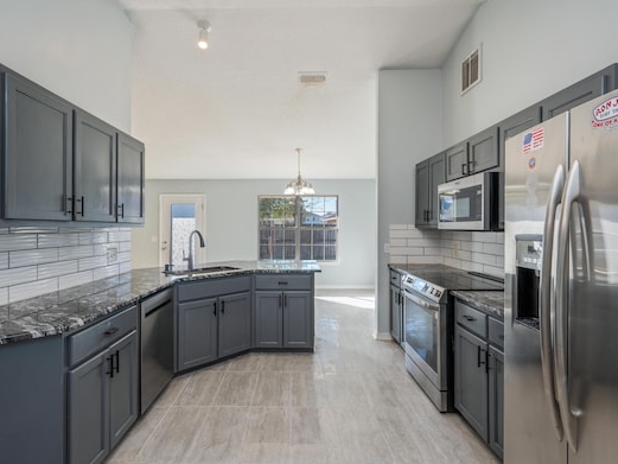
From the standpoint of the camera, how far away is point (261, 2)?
106 inches

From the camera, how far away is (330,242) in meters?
7.73

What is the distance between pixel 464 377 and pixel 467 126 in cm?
237

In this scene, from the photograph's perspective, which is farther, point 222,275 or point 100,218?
point 222,275

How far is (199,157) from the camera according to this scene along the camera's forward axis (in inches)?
248

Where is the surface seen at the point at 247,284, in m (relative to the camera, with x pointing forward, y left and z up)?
(3.37, 0.64, -0.53)

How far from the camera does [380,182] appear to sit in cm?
398

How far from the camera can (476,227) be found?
255 cm

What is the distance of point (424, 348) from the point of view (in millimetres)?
2721

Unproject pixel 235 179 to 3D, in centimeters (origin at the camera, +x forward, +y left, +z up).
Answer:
(752, 170, 120)

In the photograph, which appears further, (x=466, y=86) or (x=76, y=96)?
(x=466, y=86)

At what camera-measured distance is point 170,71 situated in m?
3.70

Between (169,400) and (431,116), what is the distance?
3.93 m

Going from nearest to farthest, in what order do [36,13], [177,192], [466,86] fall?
1. [36,13]
2. [466,86]
3. [177,192]

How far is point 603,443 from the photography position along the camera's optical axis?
1008mm

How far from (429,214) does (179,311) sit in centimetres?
263

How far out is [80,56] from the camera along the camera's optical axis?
7.57ft

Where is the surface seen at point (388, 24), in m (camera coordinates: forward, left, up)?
(3.13, -0.73, 1.93)

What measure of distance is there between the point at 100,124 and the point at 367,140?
4.48m

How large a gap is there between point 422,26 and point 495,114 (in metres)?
1.11

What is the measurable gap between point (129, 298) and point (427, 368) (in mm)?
2211

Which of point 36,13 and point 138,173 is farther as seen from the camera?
point 138,173

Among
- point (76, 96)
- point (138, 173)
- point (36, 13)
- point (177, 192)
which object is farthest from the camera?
point (177, 192)
